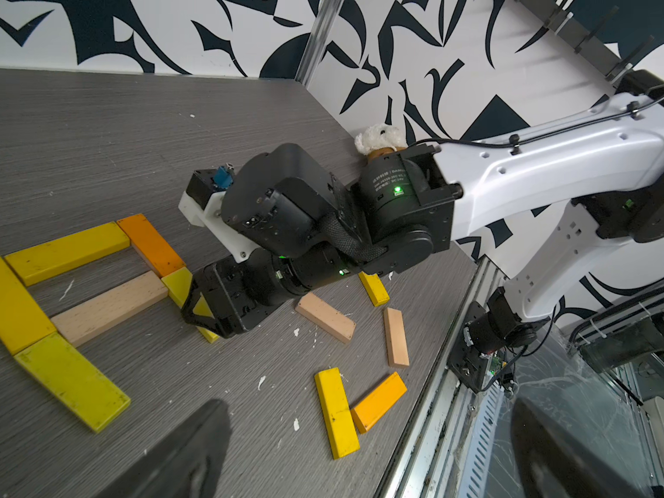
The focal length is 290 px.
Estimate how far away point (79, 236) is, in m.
0.312
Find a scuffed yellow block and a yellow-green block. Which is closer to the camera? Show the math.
Scuffed yellow block: at (344, 442), depth ≈ 33.5 cm
Yellow-green block: at (50, 358), depth ≈ 24.7 cm
Comparison: 24.7 < 33.5
Closer: yellow-green block
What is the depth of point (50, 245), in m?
0.294
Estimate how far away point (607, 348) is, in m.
0.745
